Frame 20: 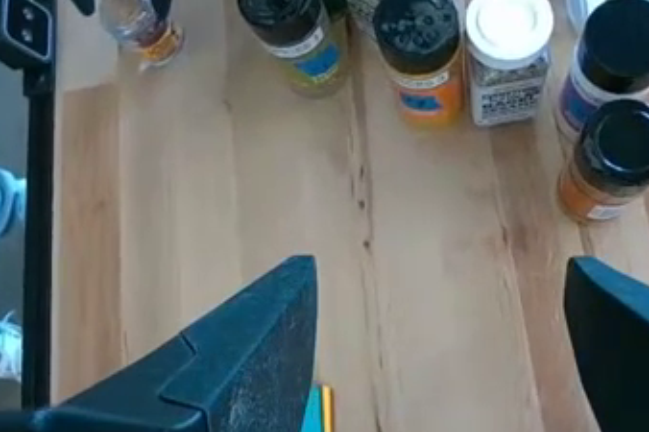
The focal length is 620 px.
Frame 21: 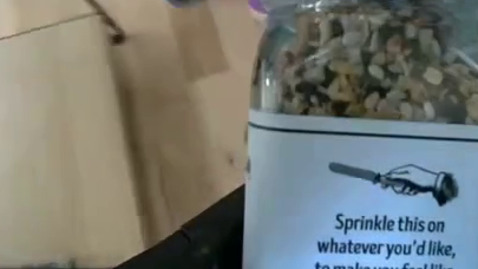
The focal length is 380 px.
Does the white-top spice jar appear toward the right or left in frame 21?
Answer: right
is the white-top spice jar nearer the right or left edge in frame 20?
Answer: right
